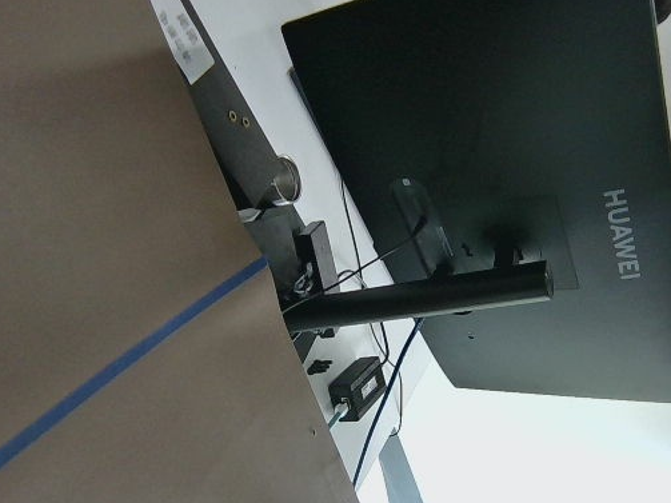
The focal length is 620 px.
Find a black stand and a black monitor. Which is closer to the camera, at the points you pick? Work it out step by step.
Black stand: pixel (412, 300), depth ≈ 61.5 cm
Black monitor: pixel (518, 112), depth ≈ 53.3 cm
Comparison: 53.3 < 61.5
Closer to the camera: black monitor
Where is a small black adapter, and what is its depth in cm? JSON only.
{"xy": [359, 386], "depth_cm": 81.6}
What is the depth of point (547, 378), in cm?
75.1
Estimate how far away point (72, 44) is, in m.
0.417
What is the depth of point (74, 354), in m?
0.394
